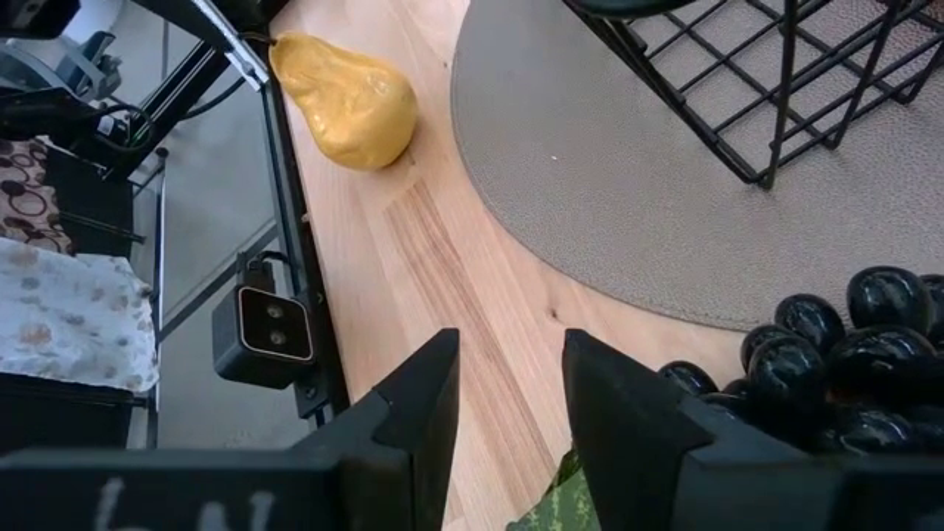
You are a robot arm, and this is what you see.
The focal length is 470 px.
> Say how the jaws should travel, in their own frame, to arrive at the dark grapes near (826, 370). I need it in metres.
0.077m right, 0.009m down, 0.003m forward.
